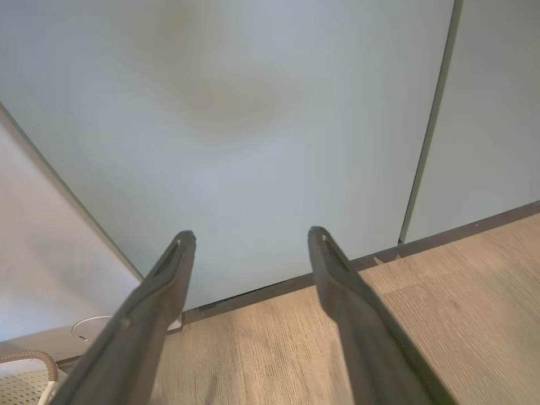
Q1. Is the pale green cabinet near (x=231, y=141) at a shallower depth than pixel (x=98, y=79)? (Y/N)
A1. N.

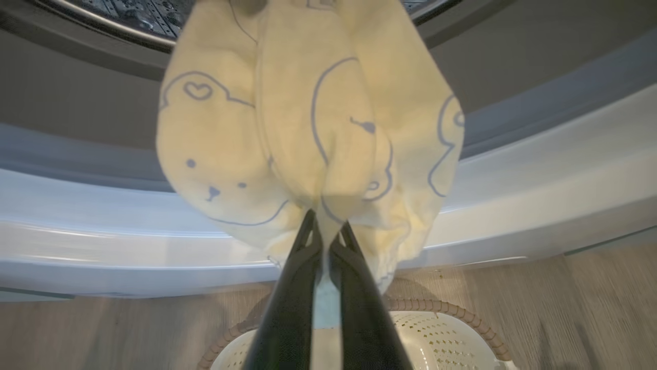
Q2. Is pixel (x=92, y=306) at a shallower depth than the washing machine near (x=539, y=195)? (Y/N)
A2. N.

